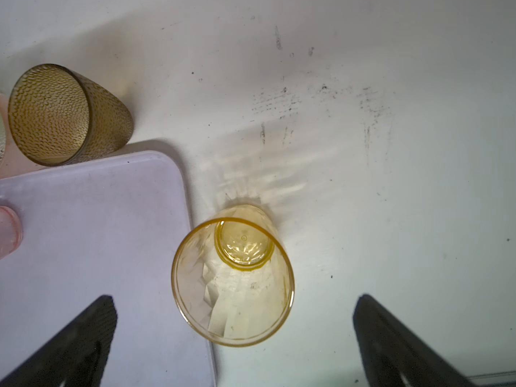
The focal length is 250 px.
With the wrist camera held in place, toward which side should the tray seen at <102, 212> be moved to centre it horizontally in the image? Return JSON. Answer: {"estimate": "right"}
On which side of the gripper's jaws does the short amber-brown tumbler seen at <71, 123> appear in the photo, left or right? Return JSON. Answer: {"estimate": "left"}
Which vertical image direction gets the gripper lined up with the short amber-brown tumbler seen at <71, 123>? Return JSON. Answer: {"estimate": "up"}
Taking the tray seen at <102, 212> as the starting point, is the short amber-brown tumbler seen at <71, 123> up or down in the frame? Return JSON. Answer: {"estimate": "up"}
